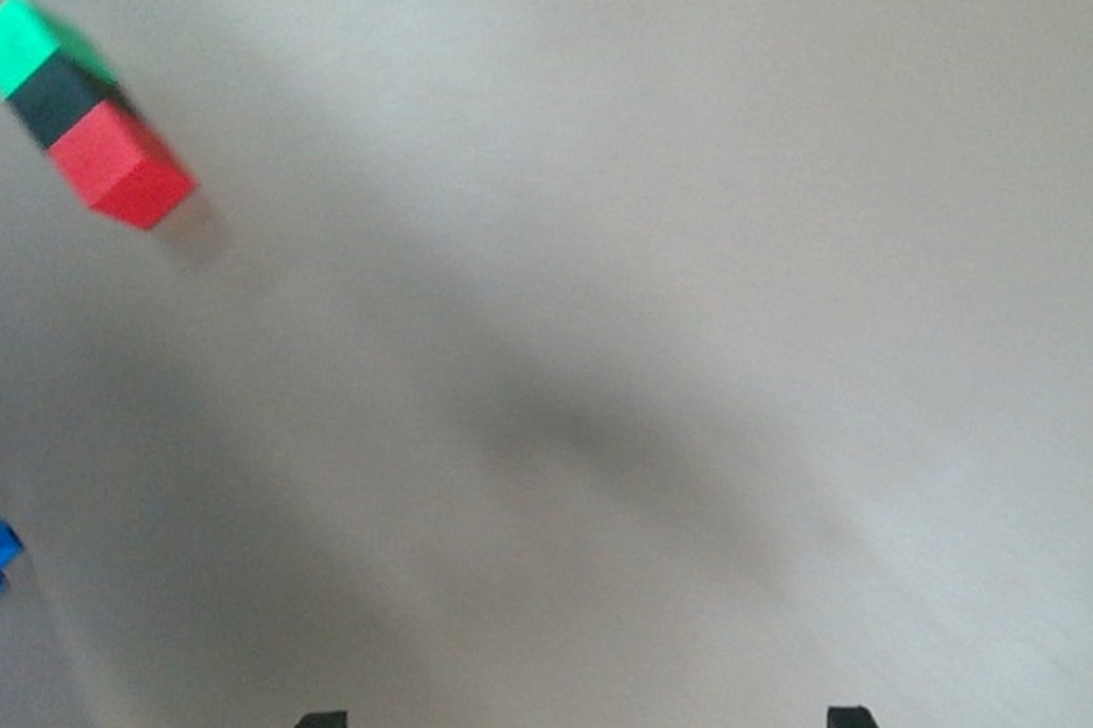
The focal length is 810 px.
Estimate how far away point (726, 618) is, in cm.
33.7
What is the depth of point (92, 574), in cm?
38.4
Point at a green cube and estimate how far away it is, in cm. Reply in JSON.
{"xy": [17, 38], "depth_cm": 36.2}
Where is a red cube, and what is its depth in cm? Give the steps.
Location: (109, 157)
Endpoints: (85, 202), (155, 137)
Size in pixels = √((155 - 85)² + (202 - 137)²) = 96 px
Actual size ≈ 4.4 cm
Distance from the camera = focal length × actual size / size in pixels = 810 × 4.4 / 96 = 37.1 cm
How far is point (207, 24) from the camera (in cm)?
38.7
